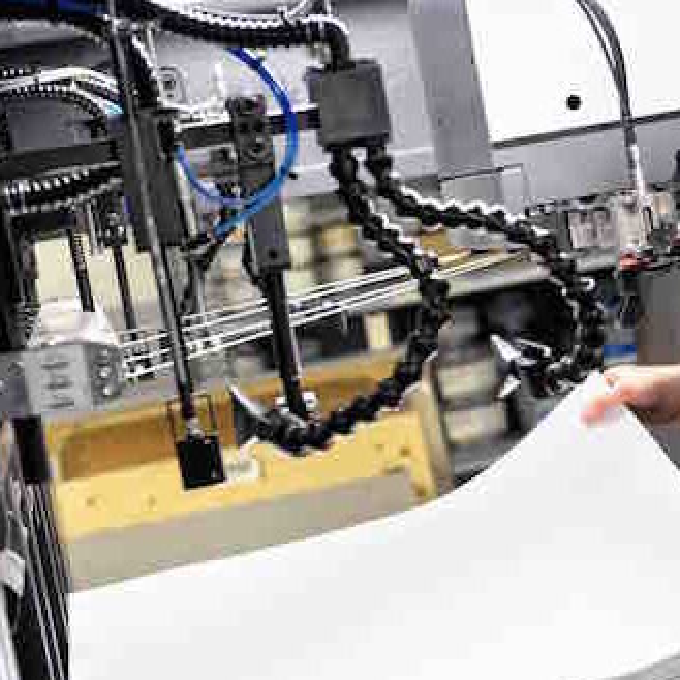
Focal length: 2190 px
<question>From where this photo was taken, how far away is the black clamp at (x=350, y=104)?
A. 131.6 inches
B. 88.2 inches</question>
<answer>B.</answer>
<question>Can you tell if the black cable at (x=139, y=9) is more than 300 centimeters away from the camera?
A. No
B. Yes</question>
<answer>A.</answer>
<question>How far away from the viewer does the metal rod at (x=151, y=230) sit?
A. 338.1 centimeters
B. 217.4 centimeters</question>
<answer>B.</answer>
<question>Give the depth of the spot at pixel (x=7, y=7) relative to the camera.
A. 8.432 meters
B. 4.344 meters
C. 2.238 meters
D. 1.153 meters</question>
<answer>C.</answer>
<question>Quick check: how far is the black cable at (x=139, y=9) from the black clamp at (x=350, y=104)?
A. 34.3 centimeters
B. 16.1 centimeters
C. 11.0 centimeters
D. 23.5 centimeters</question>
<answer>D.</answer>
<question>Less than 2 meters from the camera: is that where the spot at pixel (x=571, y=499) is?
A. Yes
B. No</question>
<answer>B.</answer>
